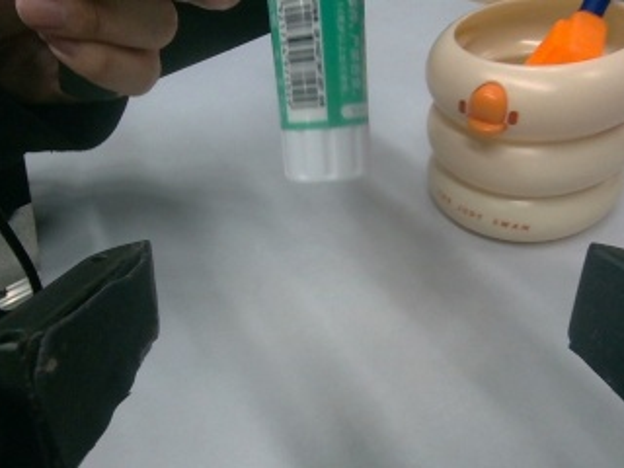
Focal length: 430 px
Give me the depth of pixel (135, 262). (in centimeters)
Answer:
8.0 centimeters
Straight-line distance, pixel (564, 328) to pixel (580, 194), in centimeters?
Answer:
6.4 centimeters
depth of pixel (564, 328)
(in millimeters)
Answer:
193 millimeters
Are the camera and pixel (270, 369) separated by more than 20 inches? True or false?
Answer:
False
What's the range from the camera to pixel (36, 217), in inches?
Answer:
13.6 inches
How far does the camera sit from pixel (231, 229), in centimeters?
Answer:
28.8 centimeters
